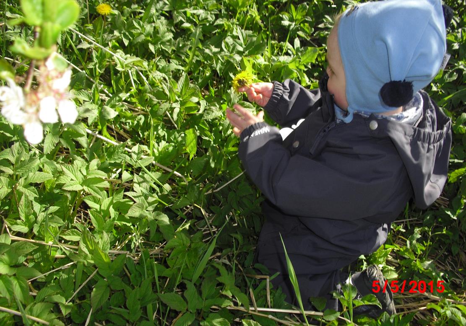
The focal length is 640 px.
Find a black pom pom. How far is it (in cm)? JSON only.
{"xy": [397, 93], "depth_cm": 89.2}
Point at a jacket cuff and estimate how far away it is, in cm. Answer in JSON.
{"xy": [254, 130], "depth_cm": 100.5}
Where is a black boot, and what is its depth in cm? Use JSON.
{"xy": [366, 289], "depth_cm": 108.1}
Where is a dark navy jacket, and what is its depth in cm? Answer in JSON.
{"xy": [337, 180], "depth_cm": 95.1}
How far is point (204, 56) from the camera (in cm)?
129.8
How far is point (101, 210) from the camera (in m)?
0.99
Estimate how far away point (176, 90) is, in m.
1.18
